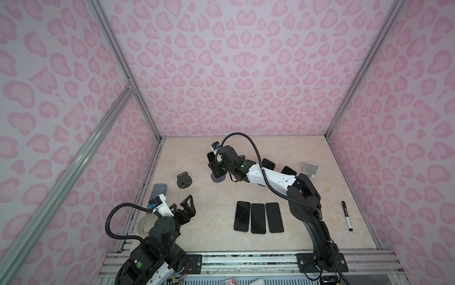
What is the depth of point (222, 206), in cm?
91.5
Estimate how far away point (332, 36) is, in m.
0.81
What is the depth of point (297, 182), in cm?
57.5
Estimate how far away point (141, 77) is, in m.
0.93
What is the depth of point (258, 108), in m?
1.10
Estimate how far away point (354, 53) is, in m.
0.86
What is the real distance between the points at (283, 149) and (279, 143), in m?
0.07
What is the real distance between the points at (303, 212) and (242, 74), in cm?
73.8
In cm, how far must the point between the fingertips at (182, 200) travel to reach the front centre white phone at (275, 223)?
45.0
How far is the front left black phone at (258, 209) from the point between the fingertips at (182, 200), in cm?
38.7
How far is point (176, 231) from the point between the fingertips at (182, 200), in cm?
15.1
